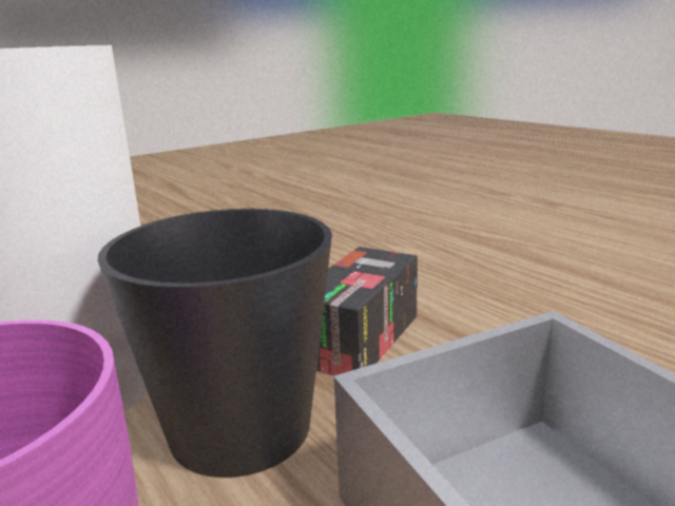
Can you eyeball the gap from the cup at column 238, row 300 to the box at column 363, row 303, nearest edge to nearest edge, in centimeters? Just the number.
1.6
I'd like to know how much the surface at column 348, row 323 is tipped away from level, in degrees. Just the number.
90
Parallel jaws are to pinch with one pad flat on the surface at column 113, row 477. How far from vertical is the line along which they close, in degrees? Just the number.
89
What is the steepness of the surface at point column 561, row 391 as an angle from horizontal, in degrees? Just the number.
90
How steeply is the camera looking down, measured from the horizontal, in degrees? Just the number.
21
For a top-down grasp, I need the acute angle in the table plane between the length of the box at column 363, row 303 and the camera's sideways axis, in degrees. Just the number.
61
